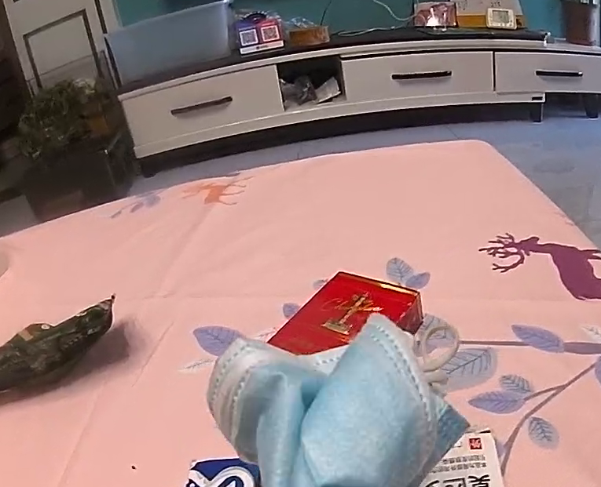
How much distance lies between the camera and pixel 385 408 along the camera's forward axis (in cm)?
9.0

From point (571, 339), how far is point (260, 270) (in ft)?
0.725

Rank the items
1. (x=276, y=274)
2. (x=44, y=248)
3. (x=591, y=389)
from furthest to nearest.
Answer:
(x=44, y=248) → (x=276, y=274) → (x=591, y=389)

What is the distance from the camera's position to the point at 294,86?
1843 millimetres

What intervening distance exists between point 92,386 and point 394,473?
253 mm

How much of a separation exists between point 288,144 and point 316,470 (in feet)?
6.190

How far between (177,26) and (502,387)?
185.4cm

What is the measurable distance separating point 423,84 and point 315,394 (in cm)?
189.7

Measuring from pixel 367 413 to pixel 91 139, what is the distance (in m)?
1.999

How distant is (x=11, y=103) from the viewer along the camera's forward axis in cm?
321.1

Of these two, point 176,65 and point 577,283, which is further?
point 176,65

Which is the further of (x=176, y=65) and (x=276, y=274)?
(x=176, y=65)

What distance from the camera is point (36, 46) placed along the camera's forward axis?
6.161 feet

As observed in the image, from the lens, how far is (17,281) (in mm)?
436

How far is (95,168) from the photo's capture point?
66.05 inches

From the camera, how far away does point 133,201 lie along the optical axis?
0.539 m

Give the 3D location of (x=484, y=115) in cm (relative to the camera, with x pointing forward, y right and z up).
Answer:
(190.4, 75.6, 56.9)

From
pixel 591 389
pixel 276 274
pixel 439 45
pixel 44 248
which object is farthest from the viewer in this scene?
pixel 439 45

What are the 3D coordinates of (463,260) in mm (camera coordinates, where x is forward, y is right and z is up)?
(331, 114, -10)

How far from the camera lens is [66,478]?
0.219 metres

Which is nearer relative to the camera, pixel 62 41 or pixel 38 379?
pixel 38 379

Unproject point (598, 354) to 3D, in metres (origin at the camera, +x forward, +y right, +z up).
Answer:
(0.234, 0.170, -0.056)

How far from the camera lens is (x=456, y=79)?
180.1 cm
